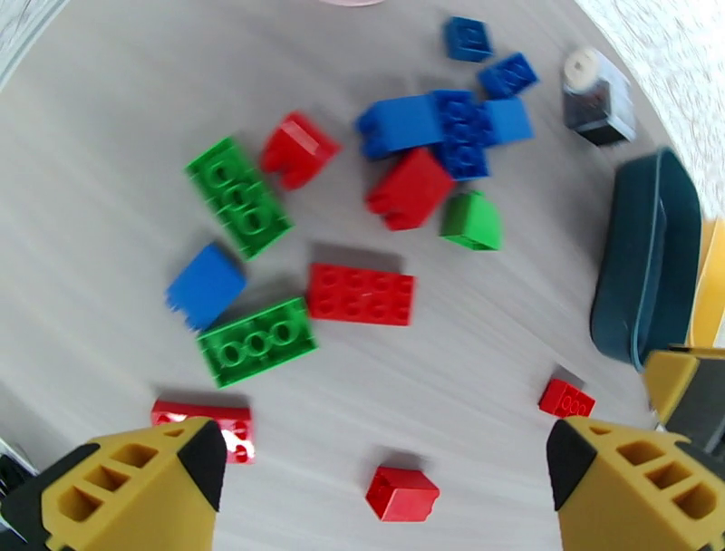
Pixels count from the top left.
Would the dark teal container at (640, 278) mostly fit inside a crop of the image's left half?
Answer: no
To move the green brick at (227, 178) farther from the frame's centre, would a left or right pan of the camera help?
Answer: right
Which border of the image, left or right, is farther from the dark teal container at (640, 278)?
Answer: left
